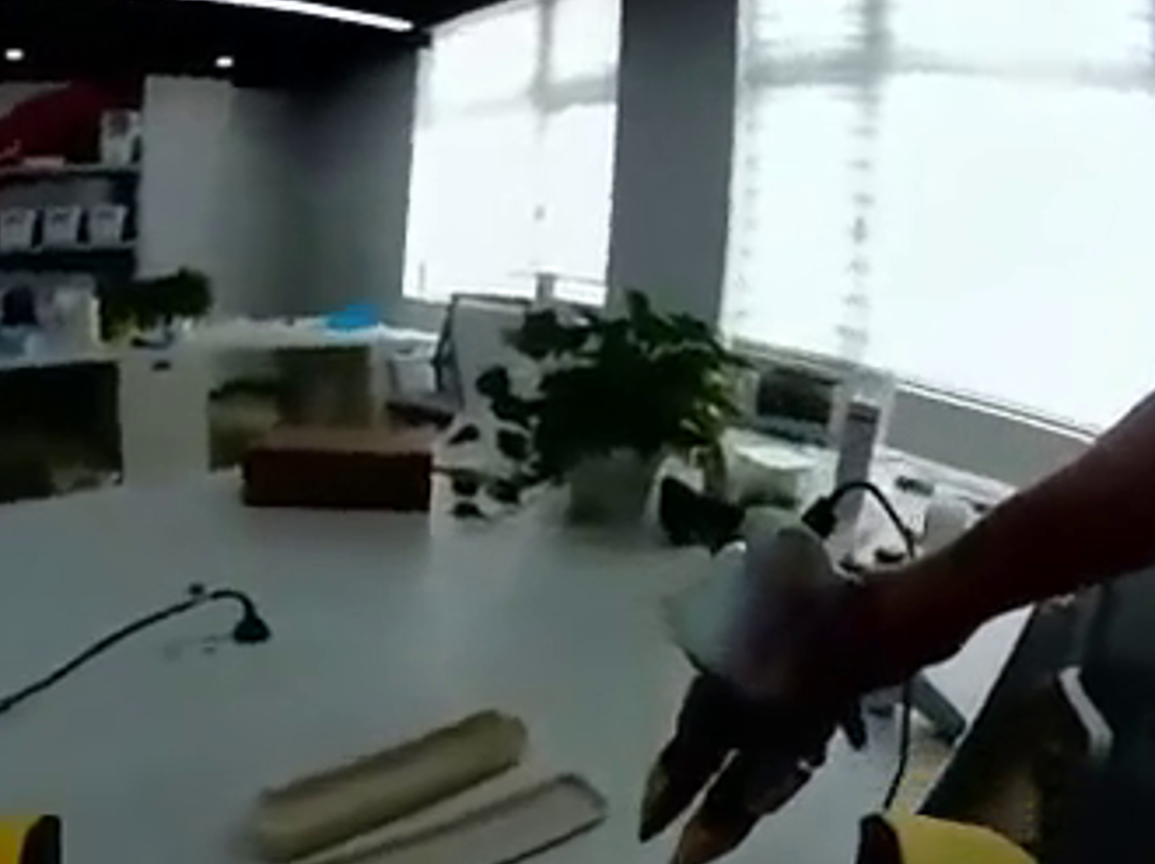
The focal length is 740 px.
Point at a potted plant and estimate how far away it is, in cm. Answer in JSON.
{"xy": [628, 393], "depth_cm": 112.9}
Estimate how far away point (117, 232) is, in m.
5.033
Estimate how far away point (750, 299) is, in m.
2.917
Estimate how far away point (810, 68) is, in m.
2.472
